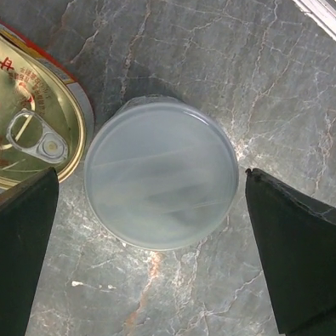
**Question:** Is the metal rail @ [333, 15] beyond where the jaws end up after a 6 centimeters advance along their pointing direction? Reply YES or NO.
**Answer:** YES

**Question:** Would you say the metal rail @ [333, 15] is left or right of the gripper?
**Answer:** Right

